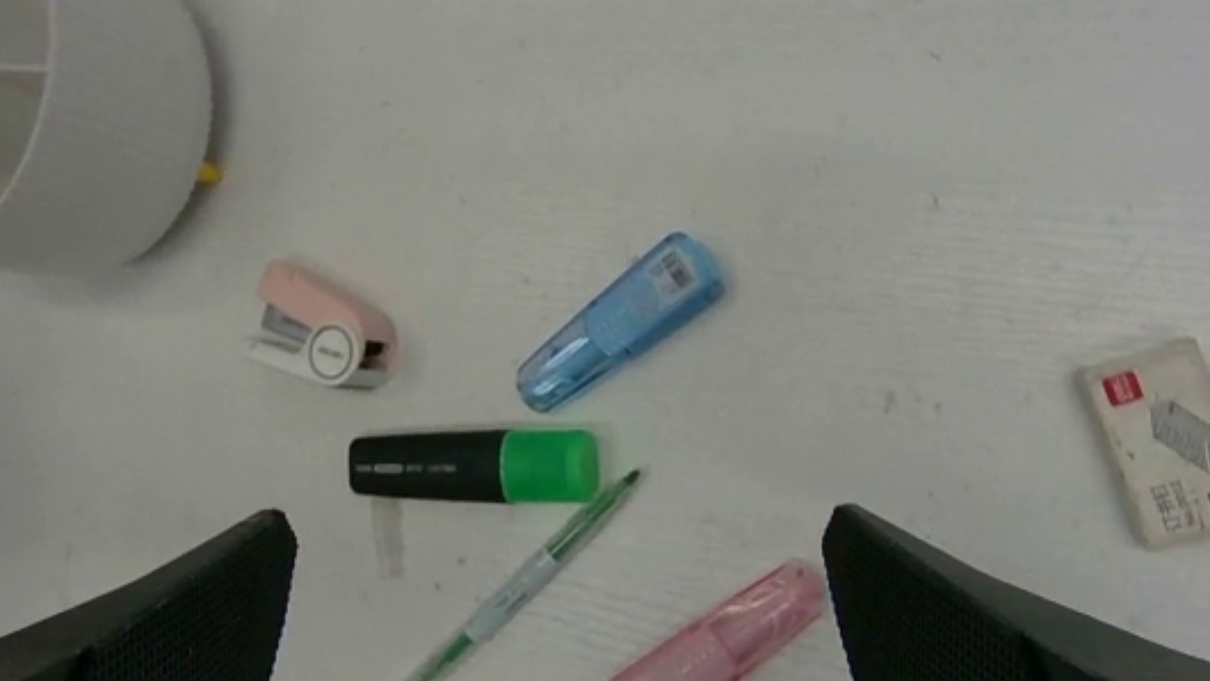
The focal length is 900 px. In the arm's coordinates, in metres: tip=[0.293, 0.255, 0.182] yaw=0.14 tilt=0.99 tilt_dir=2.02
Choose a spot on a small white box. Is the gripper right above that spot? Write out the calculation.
Small white box: at (1172, 442)
Going straight down, the gripper lands at: (778, 479)
Gap right in the image ≈ 0.112 m
Gap up in the image ≈ 0.013 m
Image right, in the arm's axes = (cos(yaw), sin(yaw)) = (cos(0.14), sin(0.14)) = (0.990, 0.140)
Image up, in the arm's axes = (-sin(yaw), cos(yaw)) = (-0.140, 0.990)
Move = gap right × image right + gap up × image up = 0.112 × (0.990, 0.140) + 0.013 × (-0.140, 0.990) = (0.109, 0.029) m
Goal = tip + move = (0.293, 0.255) + (0.109, 0.029) = (0.402, 0.284) m
Distance to move = √(0.109² + 0.029²) = 0.113 m
Lined up (within 0.02 m)? 0.113 ≥ 0.02, so no
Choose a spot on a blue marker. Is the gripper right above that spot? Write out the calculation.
Blue marker: at (619, 321)
Going straight down, the gripper lands at: (778, 479)
Gap right in the image ≈ -0.052 m
Gap up in the image ≈ 0.055 m
Image right, in the arm's axes = (cos(yaw), sin(yaw)) = (cos(0.14), sin(0.14)) = (0.990, 0.140)
Image up, in the arm's axes = (-sin(yaw), cos(yaw)) = (-0.140, 0.990)
Move = gap right × image right + gap up × image up = -0.052 × (0.990, 0.140) + 0.055 × (-0.140, 0.990) = (-0.059, 0.047) m
Goal = tip + move = (0.293, 0.255) + (-0.059, 0.047) = (0.234, 0.302) m
Distance to move = √((-0.059)² + 0.047²) = 0.075 m
Lined up (within 0.02 m)? 0.075 ≥ 0.02, so no
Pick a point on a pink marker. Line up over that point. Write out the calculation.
Pink marker: at (718, 652)
Going straight down, the gripper lands at: (778, 479)
Gap right in the image ≈ -0.018 m
Gap up in the image ≈ -0.058 m
Image right, in the arm's axes = (cos(yaw), sin(yaw)) = (cos(0.14), sin(0.14)) = (0.990, 0.140)
Image up, in the arm's axes = (-sin(yaw), cos(yaw)) = (-0.140, 0.990)
Move = gap right × image right + gap up × image up = -0.018 × (0.990, 0.140) + (-0.058) × (-0.140, 0.990) = (-0.010, -0.060) m
Goal = tip + move = (0.293, 0.255) + (-0.010, -0.060) = (0.283, 0.195) m
Distance to move = √((-0.010)² + (-0.060)²) = 0.061 m
Lined up before the move (within 0.02 m)? 0.061 ≥ 0.02, so no
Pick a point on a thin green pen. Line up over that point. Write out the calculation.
Thin green pen: at (519, 588)
Going straight down, the gripper lands at: (778, 479)
Gap right in the image ≈ -0.095 m
Gap up in the image ≈ -0.042 m
Image right, in the arm's axes = (cos(yaw), sin(yaw)) = (cos(0.14), sin(0.14)) = (0.990, 0.140)
Image up, in the arm's axes = (-sin(yaw), cos(yaw)) = (-0.140, 0.990)
Move = gap right × image right + gap up × image up = -0.095 × (0.990, 0.140) + (-0.042) × (-0.140, 0.990) = (-0.088, -0.055) m
Goal = tip + move = (0.293, 0.255) + (-0.088, -0.055) = (0.205, 0.200) m
Distance to move = √((-0.088)² + (-0.055)²) = 0.104 m
Lined up before the move (within 0.02 m)? 0.104 ≥ 0.02, so no
